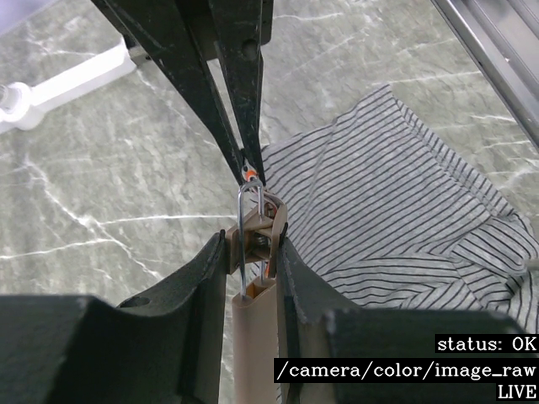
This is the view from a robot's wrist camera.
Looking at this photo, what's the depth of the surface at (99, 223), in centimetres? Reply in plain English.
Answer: Roughly 37 cm from the viewpoint.
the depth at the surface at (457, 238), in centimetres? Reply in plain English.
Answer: 26 cm from the camera.
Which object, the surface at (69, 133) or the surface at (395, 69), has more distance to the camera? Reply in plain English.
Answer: It's the surface at (69, 133).
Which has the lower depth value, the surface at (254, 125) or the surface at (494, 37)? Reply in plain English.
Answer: The closer one is the surface at (254, 125).
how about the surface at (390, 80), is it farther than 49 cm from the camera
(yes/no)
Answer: no
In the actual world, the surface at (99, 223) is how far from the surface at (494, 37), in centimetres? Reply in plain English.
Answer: They're about 44 cm apart.
